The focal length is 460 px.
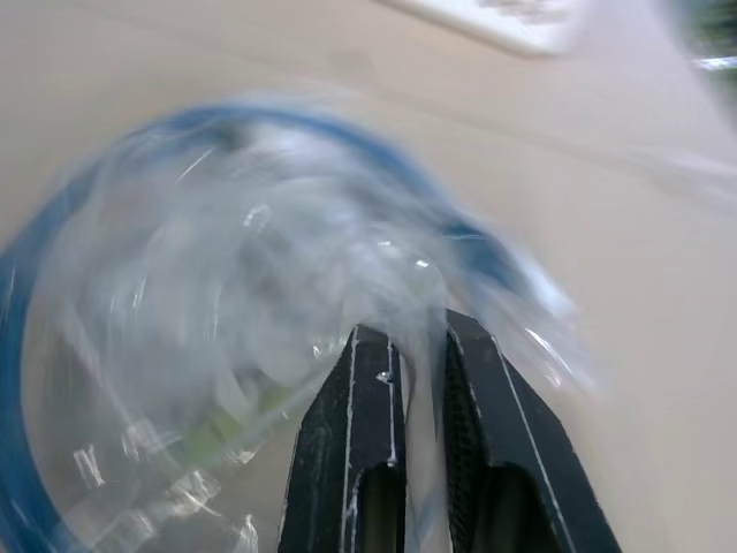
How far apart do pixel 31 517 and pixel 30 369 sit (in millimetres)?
33

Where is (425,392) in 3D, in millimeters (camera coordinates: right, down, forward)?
(12, 21, 84)

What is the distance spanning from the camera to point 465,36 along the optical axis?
28.0 centimetres

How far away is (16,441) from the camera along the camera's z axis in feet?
0.335

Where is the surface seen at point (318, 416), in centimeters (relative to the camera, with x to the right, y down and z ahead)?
(-0.6, 2.0, 6.5)

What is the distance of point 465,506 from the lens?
0.066 m

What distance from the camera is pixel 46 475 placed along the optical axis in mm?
99

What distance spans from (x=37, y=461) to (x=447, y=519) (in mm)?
90

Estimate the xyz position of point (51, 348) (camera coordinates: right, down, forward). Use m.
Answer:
(-0.077, 0.018, 0.111)

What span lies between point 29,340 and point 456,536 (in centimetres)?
10.8

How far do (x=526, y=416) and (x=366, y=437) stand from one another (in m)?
0.023

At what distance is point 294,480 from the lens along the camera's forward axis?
60 millimetres

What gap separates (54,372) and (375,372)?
0.086 metres

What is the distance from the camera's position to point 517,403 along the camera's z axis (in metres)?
0.066

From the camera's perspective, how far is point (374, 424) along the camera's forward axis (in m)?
0.062

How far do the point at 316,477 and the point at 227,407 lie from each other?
0.189 ft

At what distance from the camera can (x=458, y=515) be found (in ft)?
0.224

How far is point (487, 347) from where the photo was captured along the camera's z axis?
7.6cm
